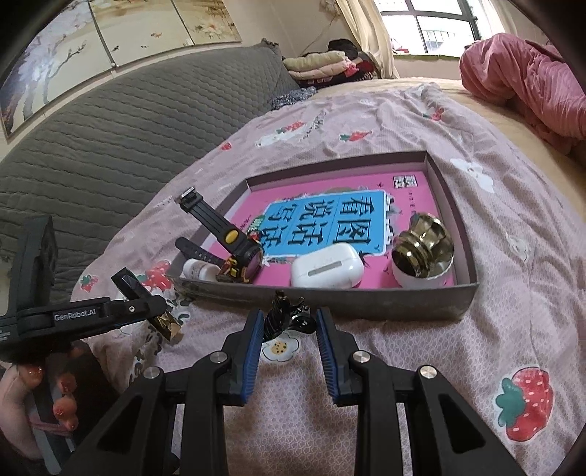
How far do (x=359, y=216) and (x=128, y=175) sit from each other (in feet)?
2.468

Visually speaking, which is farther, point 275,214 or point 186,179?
point 186,179

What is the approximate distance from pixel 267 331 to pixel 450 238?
5.30 inches

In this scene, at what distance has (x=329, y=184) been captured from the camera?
31.5cm

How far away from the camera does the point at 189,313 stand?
0.235m

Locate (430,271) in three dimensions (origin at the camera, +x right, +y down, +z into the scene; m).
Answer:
(0.095, 0.010, 0.132)

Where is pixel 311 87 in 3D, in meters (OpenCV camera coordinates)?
(0.149, -1.217, 1.283)

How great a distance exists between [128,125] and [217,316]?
31.86 inches

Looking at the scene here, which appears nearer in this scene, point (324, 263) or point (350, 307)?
point (350, 307)

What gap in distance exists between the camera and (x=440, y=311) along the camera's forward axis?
12.6 centimetres

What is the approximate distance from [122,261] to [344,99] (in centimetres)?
87.3

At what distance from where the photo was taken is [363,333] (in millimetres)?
154

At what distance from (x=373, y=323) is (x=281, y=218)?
0.184 m

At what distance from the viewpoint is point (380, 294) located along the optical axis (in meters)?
0.132

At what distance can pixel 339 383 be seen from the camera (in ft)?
0.216

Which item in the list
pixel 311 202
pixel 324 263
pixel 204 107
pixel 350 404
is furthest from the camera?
pixel 204 107

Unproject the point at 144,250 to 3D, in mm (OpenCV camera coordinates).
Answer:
(-292, -11, 381)

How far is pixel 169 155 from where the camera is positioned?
2.319ft

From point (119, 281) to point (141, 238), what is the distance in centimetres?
30.2

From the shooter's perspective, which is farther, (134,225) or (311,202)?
(134,225)

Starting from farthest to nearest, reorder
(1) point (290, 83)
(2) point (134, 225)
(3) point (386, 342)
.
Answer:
(1) point (290, 83)
(2) point (134, 225)
(3) point (386, 342)

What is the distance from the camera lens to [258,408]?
139mm

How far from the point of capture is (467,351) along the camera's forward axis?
10.1 centimetres
